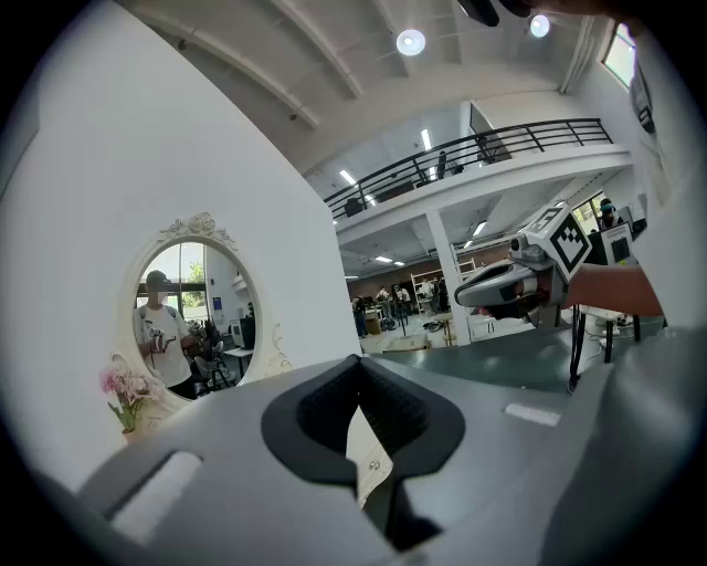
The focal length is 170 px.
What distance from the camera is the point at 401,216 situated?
286.5 cm

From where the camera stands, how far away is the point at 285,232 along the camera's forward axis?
2.813 ft

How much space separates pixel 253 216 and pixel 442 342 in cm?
383.2

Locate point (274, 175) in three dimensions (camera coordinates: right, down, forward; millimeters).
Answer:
(-497, -632, 853)

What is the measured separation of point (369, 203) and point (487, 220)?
9.687ft

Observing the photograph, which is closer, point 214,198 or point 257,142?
point 214,198

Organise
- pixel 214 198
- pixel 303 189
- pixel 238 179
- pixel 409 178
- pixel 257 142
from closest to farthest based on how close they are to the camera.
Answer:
pixel 214 198, pixel 238 179, pixel 257 142, pixel 303 189, pixel 409 178

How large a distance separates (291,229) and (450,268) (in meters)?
2.449

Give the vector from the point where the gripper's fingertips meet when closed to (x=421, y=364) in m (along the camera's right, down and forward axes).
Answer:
(0.949, 1.202, 2.110)

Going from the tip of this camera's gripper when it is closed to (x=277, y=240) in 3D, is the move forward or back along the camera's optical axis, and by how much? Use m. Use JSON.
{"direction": "forward", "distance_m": 0.681}

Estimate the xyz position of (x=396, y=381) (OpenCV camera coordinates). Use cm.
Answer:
(2.0, 5.1, 7.5)

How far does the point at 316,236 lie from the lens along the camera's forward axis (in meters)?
1.134

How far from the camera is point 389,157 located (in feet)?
12.806

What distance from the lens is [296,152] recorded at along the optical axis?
3.650 m

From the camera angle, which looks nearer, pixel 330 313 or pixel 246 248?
pixel 246 248

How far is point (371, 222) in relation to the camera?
3.185m

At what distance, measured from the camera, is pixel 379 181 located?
3.234 m

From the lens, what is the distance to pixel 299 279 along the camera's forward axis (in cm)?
88.5

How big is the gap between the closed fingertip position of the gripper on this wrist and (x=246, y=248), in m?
0.716

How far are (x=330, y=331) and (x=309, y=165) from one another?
431.1 cm

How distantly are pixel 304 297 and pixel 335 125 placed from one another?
4.564 meters

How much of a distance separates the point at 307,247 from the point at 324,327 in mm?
510

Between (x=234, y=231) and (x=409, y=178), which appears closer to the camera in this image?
(x=234, y=231)

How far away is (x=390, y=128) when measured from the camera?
315.8 centimetres

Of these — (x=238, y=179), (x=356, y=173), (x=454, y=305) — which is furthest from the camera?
(x=356, y=173)

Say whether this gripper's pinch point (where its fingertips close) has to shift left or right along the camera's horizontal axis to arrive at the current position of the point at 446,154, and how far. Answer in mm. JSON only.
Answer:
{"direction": "right", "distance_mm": 1766}

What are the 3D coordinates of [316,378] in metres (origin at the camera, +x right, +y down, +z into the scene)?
(-0.020, 0.051, 0.077)
